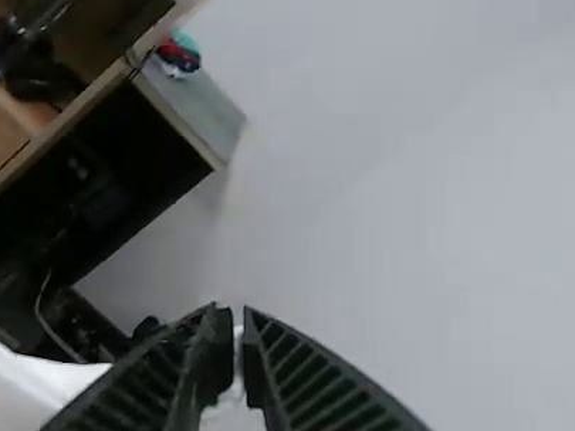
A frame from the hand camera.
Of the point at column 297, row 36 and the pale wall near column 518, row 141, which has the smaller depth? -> The pale wall near column 518, row 141 is closer to the camera.
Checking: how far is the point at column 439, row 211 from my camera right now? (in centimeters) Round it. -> It's roughly 103 cm from the lens.
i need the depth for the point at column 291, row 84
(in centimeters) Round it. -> It's about 120 cm away.
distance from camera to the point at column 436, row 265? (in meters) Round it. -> Roughly 0.99 m from the viewpoint.
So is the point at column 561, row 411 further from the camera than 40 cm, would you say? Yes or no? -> Yes.
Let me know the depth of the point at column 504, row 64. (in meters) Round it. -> The depth is 1.06 m.
